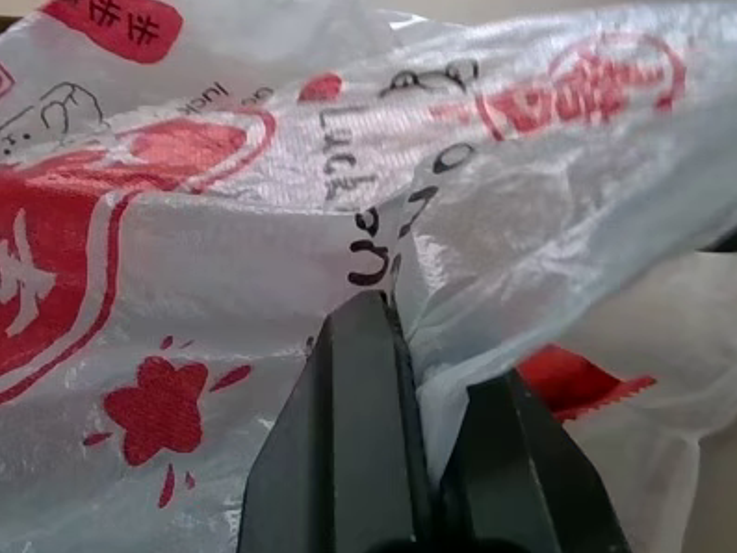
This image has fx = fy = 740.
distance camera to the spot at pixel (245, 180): 12.1 cm
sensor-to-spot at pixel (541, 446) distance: 6.6 cm
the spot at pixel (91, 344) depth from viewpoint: 11.4 cm
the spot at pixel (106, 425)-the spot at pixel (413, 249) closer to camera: the spot at pixel (413, 249)
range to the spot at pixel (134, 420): 11.1 cm
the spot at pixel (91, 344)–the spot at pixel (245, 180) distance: 3.6 cm
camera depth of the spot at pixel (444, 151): 11.2 cm
